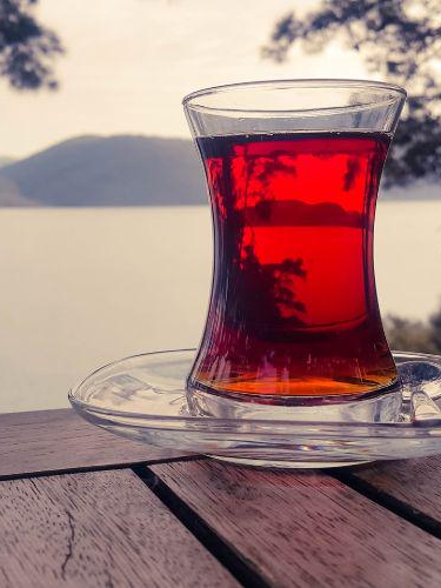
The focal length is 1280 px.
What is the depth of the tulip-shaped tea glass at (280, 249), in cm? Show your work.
Opposite edges: (291, 79), (284, 419)
Real size ≈ 8.3 cm
Apparent size = √((291 − 284)² + (419 − 79)²) = 340 px
Distance from the camera = focal length × real size / apparent size = 1280 × 8.3 / 340 = 31.2 cm
